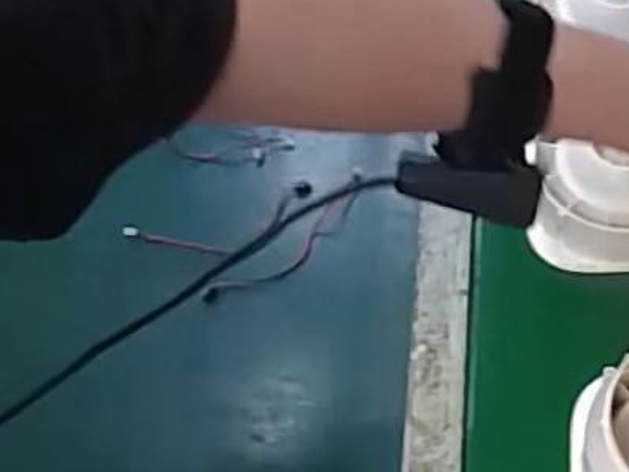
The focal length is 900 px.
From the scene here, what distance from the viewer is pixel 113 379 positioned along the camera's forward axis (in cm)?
65.5

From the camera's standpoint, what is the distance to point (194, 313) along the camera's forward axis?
677 millimetres

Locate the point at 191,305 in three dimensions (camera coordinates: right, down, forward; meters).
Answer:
(-0.087, 0.053, 0.678)

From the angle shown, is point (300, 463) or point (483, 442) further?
point (483, 442)

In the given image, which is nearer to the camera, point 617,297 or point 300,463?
point 300,463

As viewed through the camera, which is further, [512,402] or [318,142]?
[512,402]

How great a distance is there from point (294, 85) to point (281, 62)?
12mm

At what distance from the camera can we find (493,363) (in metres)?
0.82

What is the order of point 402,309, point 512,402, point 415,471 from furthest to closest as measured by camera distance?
point 512,402 > point 402,309 > point 415,471

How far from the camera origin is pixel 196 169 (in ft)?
2.42

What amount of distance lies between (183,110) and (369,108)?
0.08m

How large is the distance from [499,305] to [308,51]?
47.8 cm

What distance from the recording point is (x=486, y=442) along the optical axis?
83.2 cm

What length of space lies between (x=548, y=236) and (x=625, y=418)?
16.1 centimetres

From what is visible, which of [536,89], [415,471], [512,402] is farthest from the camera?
[512,402]

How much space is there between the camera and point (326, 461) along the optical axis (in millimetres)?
621

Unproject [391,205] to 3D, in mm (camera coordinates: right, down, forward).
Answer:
(60, -22, 695)

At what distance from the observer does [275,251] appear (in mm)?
690

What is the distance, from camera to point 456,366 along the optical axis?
2.050 feet

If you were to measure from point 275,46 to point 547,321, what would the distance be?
49.1cm

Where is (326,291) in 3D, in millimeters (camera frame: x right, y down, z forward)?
(10, 42, 674)

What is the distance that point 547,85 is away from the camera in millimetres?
388

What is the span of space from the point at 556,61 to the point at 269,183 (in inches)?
14.69
